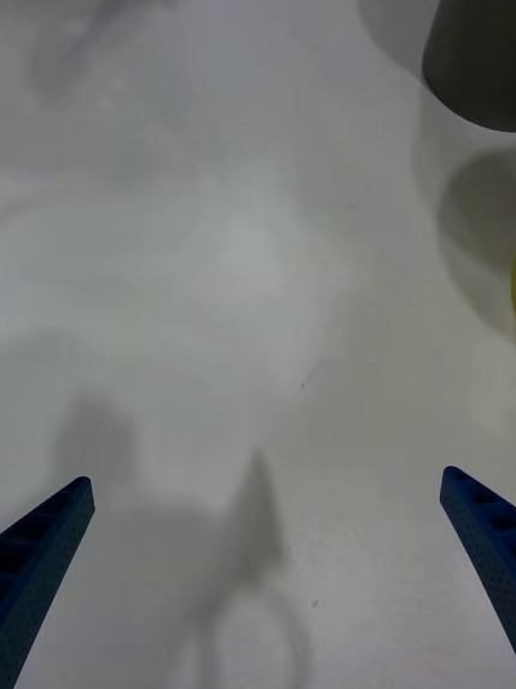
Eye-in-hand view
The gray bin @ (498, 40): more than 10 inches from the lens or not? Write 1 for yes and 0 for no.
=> 1
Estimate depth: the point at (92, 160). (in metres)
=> Approximately 0.404 metres.
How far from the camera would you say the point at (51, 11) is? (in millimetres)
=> Approximately 476 millimetres.
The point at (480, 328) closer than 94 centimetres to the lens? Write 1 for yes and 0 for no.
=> 1
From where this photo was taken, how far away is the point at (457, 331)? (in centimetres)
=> Approximately 37.9 centimetres.
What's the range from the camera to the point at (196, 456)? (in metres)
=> Approximately 0.317 metres.
